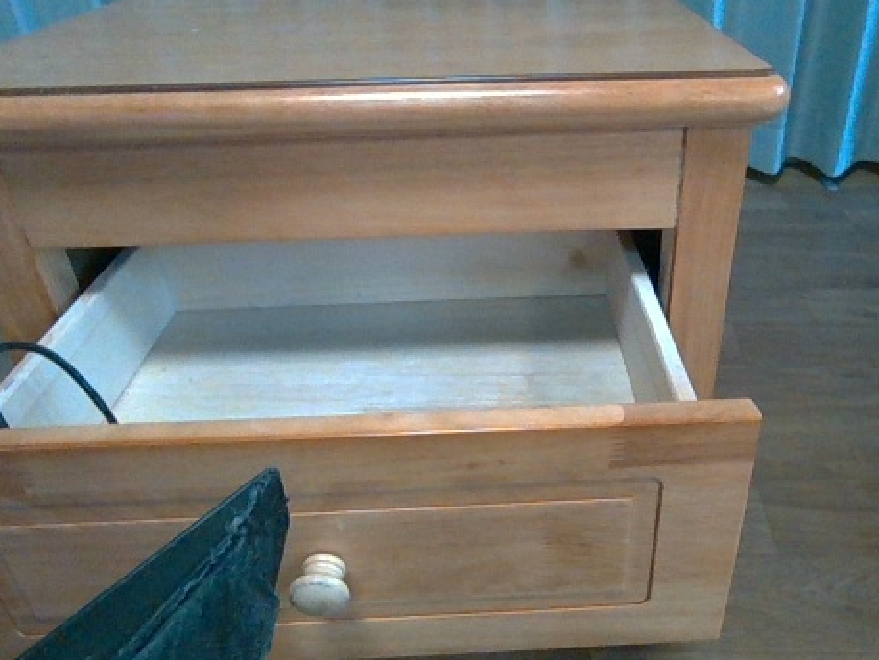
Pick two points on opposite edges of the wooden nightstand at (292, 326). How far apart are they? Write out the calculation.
True size ≈ 44.3 cm
Opposite edges: (5, 333), (722, 318)
Size in the image = √((722 - 5)² + (333 - 318)²) = 717 px
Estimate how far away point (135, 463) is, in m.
0.300
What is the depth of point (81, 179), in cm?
41.3
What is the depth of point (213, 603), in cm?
8.0
